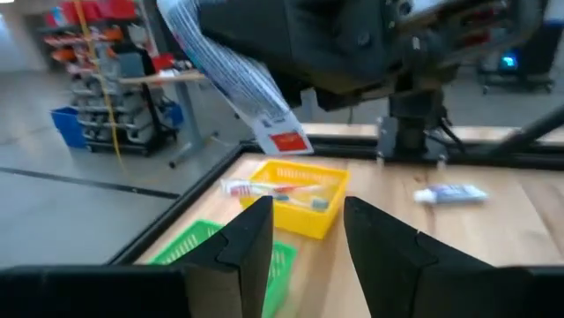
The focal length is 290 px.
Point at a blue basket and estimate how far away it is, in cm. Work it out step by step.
Location: (63, 115)
Endpoints: (62, 108), (74, 147)
Apparent size = √((74 − 62)² + (147 − 108)²) = 41 px
Real size ≈ 46.3 cm
Depth = focal length × real size ÷ apparent size = 290 × 46.3 ÷ 41 = 327.5 cm
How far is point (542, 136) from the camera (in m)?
0.462
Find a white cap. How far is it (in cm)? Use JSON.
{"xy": [424, 197], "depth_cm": 43.9}
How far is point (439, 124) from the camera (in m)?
0.553
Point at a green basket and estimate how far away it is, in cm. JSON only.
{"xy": [204, 228], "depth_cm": 38.1}
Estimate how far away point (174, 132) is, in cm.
328.6
